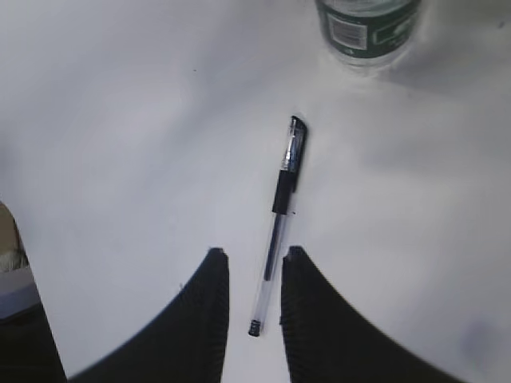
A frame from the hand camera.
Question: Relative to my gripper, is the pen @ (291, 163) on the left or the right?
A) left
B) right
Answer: B

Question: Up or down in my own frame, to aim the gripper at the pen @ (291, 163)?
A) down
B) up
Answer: A

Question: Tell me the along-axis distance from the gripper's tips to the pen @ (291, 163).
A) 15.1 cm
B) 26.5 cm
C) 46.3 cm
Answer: A

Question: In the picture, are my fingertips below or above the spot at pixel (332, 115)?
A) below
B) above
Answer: A

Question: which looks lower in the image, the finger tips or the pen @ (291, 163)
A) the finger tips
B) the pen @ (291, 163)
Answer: A

